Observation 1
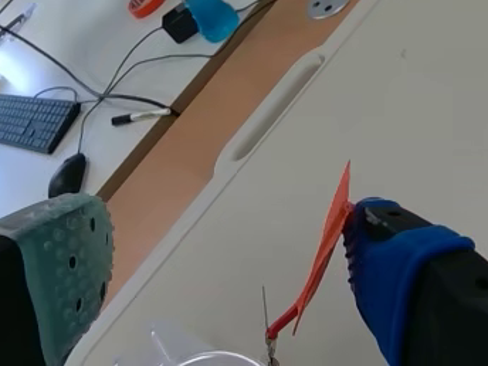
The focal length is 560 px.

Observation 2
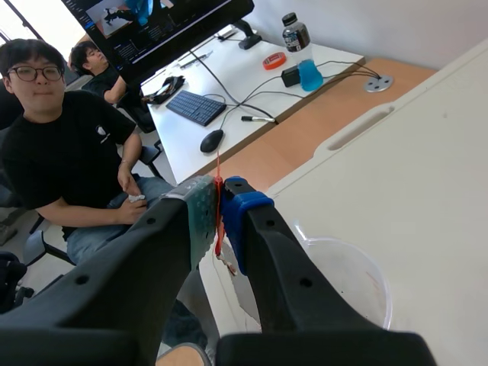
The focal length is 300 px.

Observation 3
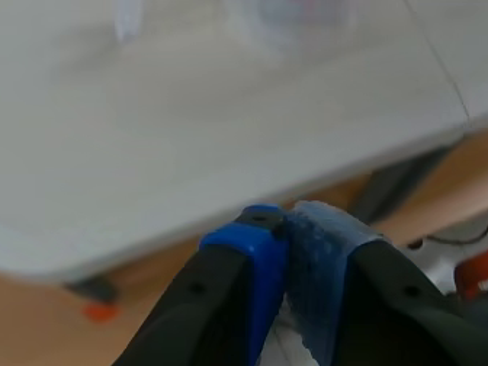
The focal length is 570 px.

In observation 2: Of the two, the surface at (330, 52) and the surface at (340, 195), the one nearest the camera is the surface at (340, 195).
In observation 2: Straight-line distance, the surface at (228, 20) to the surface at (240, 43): 27cm.
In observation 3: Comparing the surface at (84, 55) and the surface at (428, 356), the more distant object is the surface at (84, 55).
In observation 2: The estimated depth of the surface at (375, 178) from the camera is 33cm.
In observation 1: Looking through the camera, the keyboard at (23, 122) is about 117cm away.
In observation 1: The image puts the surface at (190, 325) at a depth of 35cm.
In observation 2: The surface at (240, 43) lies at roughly 144cm from the camera.
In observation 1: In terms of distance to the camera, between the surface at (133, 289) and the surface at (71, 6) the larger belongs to the surface at (71, 6).
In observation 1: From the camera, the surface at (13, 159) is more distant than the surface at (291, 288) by 80cm.
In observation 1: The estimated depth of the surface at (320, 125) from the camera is 38cm.
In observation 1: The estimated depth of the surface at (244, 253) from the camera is 35cm.
